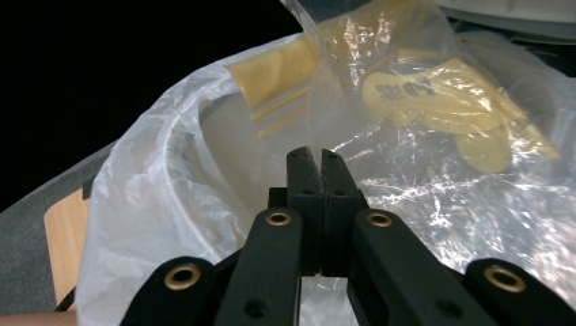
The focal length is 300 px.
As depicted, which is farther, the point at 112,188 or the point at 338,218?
the point at 112,188

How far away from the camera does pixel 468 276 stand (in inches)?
2.29

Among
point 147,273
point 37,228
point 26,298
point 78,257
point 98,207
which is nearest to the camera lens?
point 147,273

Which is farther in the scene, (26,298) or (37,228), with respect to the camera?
(37,228)

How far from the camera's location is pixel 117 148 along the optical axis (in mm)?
194

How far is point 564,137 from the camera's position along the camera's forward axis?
0.430 feet

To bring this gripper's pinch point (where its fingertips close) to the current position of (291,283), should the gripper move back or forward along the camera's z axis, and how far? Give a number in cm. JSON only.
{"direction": "back", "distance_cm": 5.8}

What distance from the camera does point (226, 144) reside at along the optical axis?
0.228m

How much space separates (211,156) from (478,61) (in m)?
0.181

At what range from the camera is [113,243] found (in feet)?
0.447

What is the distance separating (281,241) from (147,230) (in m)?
0.110

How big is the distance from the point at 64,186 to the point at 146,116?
1504mm

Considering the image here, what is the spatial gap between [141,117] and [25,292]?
1.332 meters

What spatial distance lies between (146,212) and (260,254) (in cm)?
12.6

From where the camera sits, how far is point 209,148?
0.212m

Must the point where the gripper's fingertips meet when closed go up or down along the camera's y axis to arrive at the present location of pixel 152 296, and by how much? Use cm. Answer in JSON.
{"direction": "down", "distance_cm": 1.8}

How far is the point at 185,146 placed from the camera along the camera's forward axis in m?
0.186

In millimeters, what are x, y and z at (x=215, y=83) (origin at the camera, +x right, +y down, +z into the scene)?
(-52, -57, 213)

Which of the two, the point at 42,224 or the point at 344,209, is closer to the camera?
the point at 344,209

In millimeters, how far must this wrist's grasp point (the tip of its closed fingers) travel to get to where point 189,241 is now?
64

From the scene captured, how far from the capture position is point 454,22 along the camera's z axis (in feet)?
0.621

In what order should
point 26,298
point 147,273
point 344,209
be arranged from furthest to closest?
point 26,298 > point 147,273 > point 344,209

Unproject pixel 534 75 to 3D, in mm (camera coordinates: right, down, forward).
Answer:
(134, -47, 159)

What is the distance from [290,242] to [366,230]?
0.018m

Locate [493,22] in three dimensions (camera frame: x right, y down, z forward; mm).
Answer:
(119, -81, 168)

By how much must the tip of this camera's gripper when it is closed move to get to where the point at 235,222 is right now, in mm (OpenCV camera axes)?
(-34, 23, 33)

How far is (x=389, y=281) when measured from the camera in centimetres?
5.6
